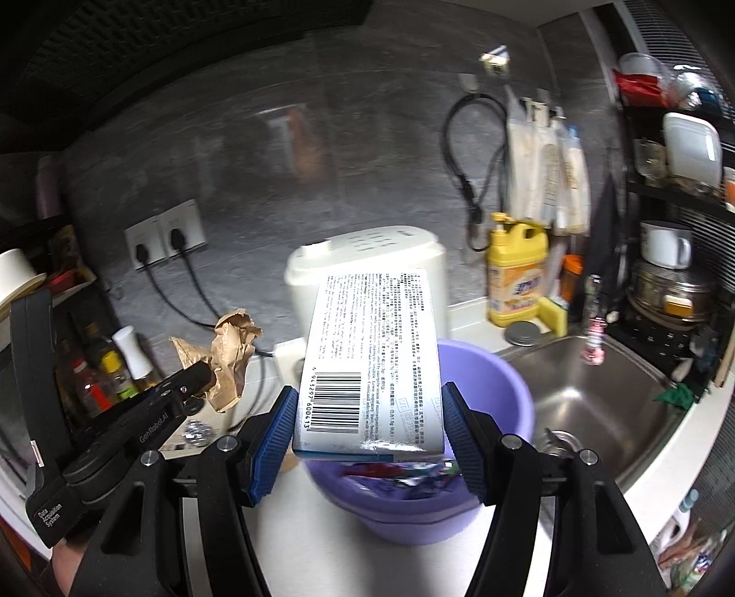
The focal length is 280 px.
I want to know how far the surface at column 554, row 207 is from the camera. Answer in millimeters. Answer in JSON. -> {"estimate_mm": 457}
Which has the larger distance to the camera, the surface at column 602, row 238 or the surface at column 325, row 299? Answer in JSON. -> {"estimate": "surface at column 602, row 238"}
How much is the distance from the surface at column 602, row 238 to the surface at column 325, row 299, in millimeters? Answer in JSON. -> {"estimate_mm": 654}
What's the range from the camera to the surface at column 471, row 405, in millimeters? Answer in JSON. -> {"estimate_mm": 281}
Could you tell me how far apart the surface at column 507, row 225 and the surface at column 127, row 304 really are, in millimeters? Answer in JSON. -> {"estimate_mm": 810}
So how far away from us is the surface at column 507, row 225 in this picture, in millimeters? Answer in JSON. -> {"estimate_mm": 499}
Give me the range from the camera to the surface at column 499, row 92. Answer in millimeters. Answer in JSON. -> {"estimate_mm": 410}
